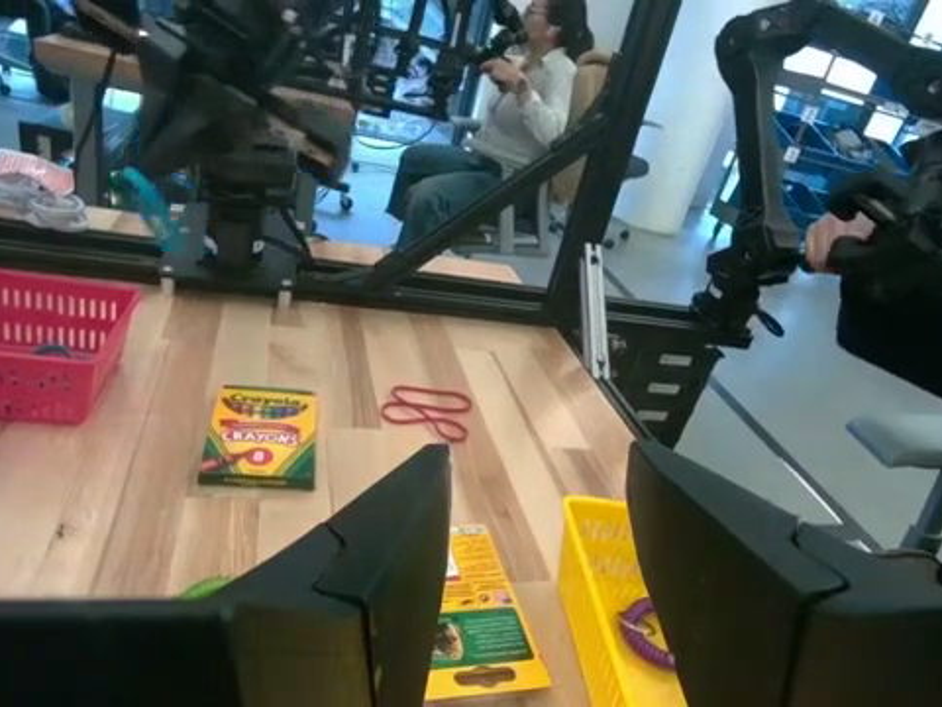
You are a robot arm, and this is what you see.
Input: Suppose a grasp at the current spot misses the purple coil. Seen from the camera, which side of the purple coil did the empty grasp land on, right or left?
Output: left
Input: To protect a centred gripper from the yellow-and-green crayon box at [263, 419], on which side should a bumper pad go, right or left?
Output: left
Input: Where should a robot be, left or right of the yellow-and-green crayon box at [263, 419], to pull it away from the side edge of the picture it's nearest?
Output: right
